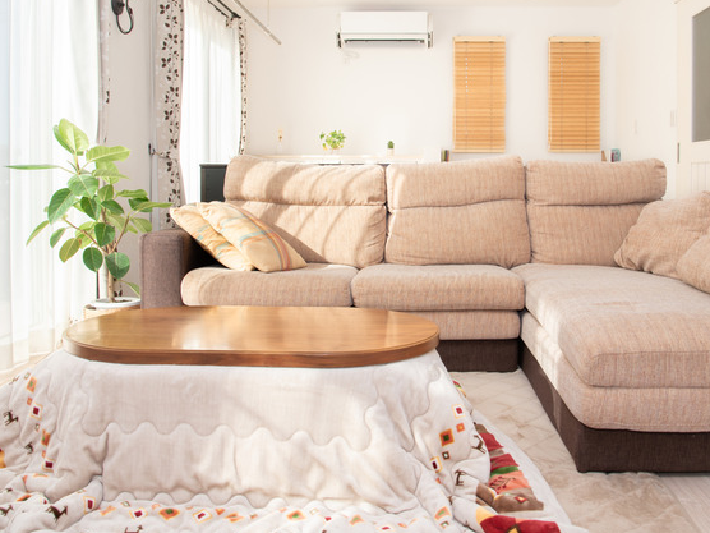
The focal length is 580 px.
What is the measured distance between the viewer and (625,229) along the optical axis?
3171 mm

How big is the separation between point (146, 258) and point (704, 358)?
2.46 m

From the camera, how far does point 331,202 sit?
3.50m

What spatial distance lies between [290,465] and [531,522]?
639mm

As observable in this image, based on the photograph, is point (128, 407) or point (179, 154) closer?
point (128, 407)

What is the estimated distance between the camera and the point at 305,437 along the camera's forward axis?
1.58 meters

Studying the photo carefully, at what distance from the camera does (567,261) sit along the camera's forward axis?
319 centimetres

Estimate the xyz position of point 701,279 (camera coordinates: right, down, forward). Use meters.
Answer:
(1.36, 0.05, 2.18)

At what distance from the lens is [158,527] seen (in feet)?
4.87

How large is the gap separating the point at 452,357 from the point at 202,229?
1.44 m

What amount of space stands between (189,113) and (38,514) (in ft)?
14.3

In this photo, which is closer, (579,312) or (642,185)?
(579,312)

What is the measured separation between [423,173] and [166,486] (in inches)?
93.5

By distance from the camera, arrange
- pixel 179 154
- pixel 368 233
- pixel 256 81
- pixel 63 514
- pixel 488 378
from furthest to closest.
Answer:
pixel 256 81 > pixel 179 154 > pixel 368 233 > pixel 488 378 > pixel 63 514

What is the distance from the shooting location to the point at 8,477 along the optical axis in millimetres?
1669

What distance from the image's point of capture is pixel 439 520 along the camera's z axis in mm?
1439

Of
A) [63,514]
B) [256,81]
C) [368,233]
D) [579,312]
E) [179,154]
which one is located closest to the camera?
[63,514]

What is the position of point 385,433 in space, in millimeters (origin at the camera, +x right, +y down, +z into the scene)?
(81, 444, 1542)

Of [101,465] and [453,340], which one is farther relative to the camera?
[453,340]

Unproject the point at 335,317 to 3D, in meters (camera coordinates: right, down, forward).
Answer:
(-0.07, 0.18, 2.10)

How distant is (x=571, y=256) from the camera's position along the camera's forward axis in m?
3.19

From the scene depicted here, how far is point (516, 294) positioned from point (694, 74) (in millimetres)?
3088

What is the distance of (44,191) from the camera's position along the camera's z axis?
345 cm
